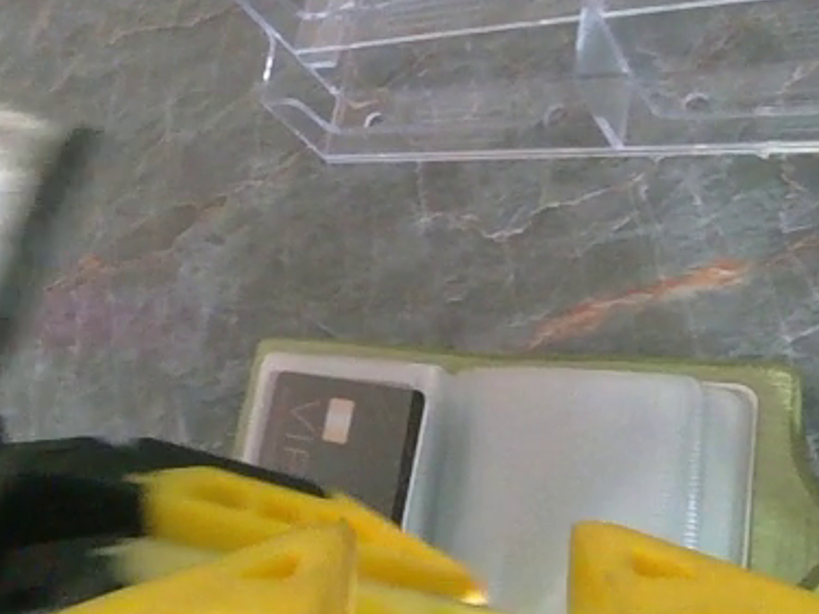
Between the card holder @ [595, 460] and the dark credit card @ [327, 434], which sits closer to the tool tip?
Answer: the card holder
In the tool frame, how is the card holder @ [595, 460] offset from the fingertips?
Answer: 1.1 inches to the right, 1.9 inches down, 2.9 inches forward
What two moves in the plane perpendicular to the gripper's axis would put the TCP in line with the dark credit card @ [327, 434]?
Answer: 1.4 inches to the left, 2.7 inches down
